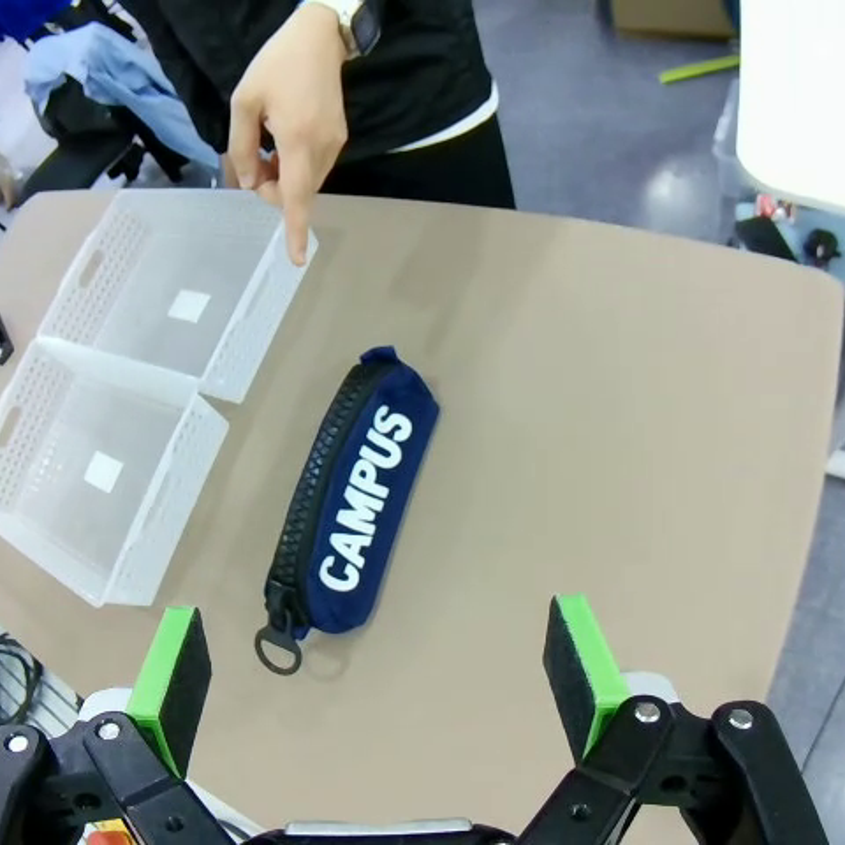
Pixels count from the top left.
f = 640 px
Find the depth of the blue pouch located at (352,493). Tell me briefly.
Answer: Its depth is about 48.9 centimeters.
